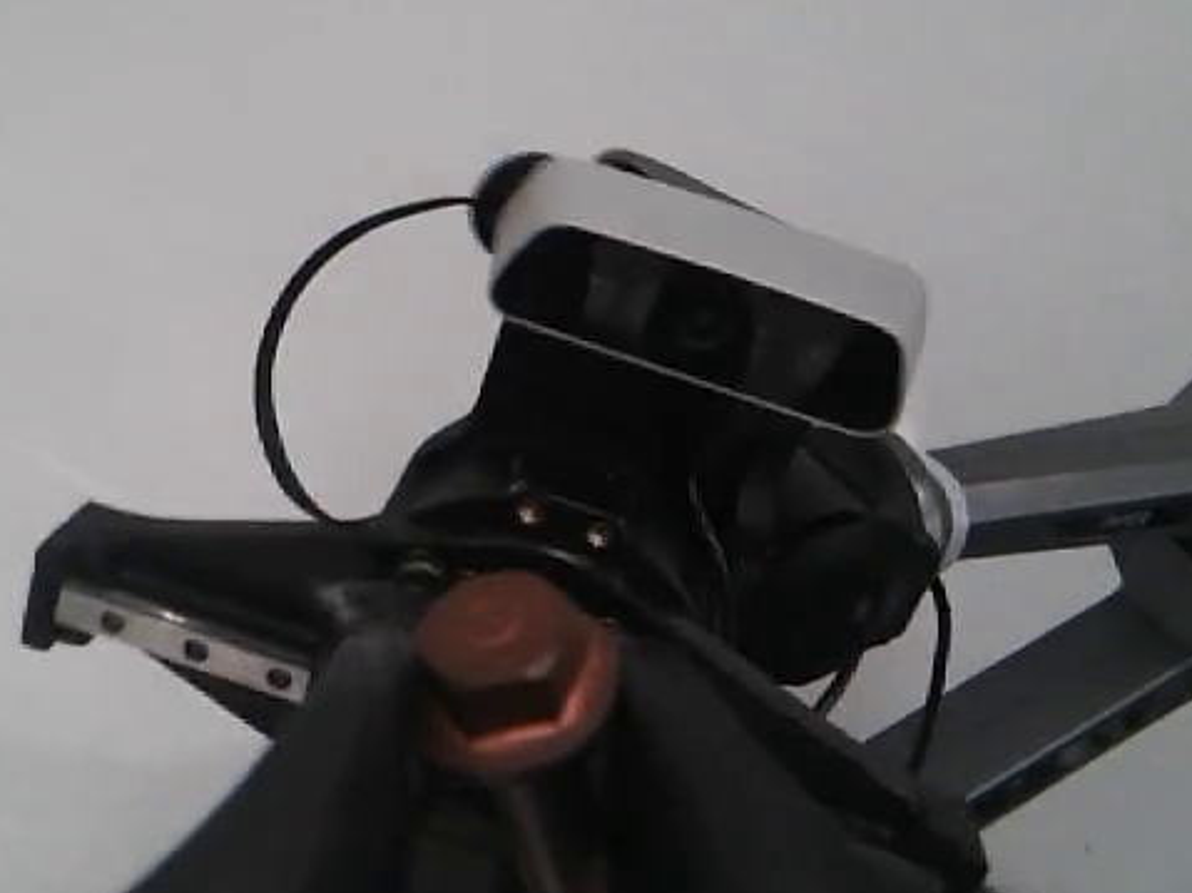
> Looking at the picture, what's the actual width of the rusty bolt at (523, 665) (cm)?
1.6
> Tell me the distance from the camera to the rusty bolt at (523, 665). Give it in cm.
10.1
